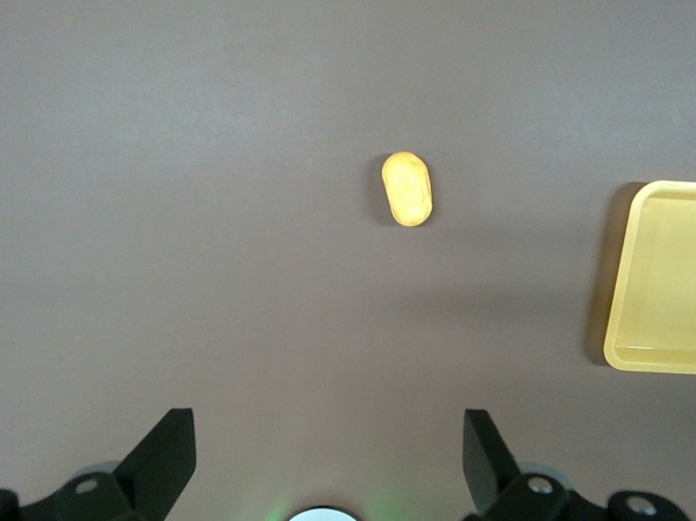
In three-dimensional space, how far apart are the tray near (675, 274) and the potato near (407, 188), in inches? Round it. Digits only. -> 16
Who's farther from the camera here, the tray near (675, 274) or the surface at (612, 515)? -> tray near (675, 274)
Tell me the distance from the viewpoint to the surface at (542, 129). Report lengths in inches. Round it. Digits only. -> 23
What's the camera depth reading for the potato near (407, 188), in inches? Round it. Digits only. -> 22
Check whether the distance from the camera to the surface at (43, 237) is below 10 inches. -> No
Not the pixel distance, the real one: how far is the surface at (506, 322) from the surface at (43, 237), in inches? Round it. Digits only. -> 26
